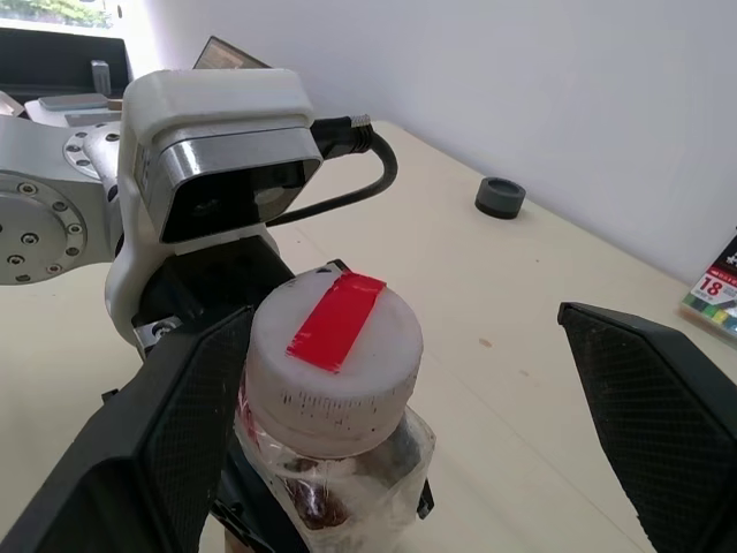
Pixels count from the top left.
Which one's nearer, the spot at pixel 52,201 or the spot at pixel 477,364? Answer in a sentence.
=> Of the spot at pixel 52,201 and the spot at pixel 477,364, the shallower in depth is the spot at pixel 52,201.
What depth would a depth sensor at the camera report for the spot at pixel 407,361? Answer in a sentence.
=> As far as I can tell, the spot at pixel 407,361 is 10.1 centimeters from the camera.
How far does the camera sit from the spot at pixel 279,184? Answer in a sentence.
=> From the lens, the spot at pixel 279,184 is about 12.5 centimeters away.
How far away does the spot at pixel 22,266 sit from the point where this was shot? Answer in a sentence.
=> In this image, the depth of the spot at pixel 22,266 is roughly 17.9 centimeters.
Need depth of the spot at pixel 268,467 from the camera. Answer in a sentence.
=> The spot at pixel 268,467 lies at roughly 11.0 centimeters from the camera.
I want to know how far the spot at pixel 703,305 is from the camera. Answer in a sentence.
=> The distance between the lens and the spot at pixel 703,305 is 47.9 centimeters.
